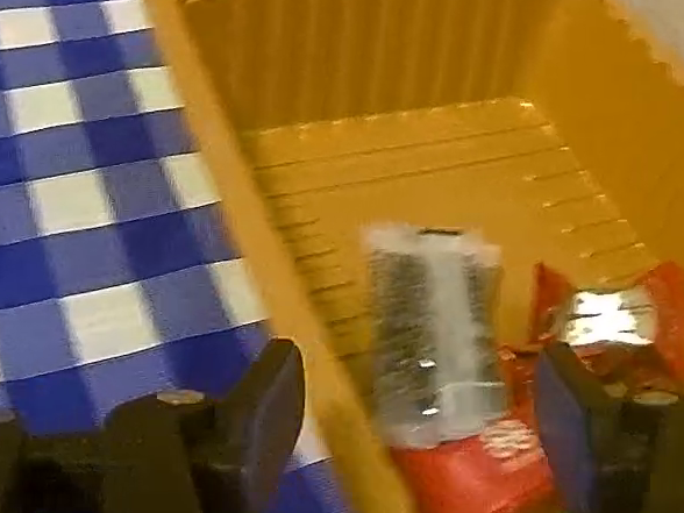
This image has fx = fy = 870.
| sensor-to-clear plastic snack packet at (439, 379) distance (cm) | 26 |
